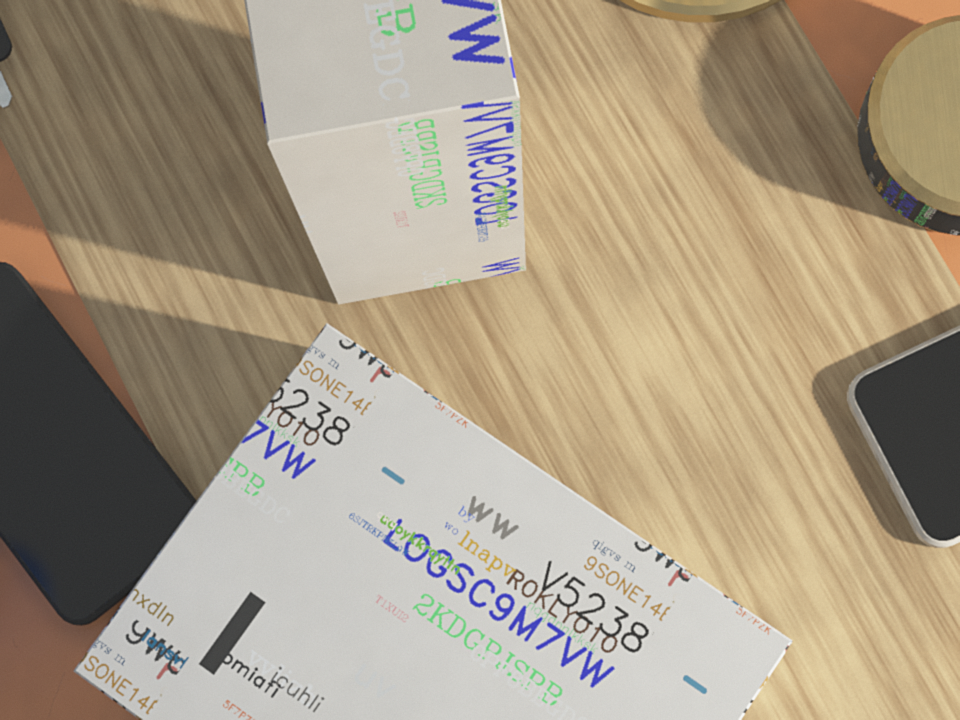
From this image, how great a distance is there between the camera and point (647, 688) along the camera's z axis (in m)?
0.688

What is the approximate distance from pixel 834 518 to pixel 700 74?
19.3 centimetres

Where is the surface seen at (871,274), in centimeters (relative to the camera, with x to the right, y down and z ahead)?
(16.0, -3.5, 77.7)

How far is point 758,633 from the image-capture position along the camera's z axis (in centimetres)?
69.1

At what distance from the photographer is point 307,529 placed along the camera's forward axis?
2.310ft

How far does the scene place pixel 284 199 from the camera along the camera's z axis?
2.599 feet

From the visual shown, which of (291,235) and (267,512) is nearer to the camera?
(267,512)

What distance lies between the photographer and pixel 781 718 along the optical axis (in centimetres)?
74.1

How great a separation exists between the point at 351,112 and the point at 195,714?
0.240 meters

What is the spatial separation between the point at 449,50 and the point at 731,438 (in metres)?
0.247

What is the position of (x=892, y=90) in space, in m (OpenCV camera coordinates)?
(0.164, -0.107, 0.757)

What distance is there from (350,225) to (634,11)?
196 mm

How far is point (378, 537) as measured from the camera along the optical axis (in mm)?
703

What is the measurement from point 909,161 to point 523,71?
0.540 feet

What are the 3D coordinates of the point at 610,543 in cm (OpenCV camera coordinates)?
(4.8, 6.7, 69.9)

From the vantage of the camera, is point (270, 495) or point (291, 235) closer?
point (270, 495)

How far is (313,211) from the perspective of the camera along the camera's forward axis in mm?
654

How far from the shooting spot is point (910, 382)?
2.490ft

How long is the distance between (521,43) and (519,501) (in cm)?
21.0

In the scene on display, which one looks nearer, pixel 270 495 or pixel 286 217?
pixel 270 495

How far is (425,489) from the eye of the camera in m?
0.706
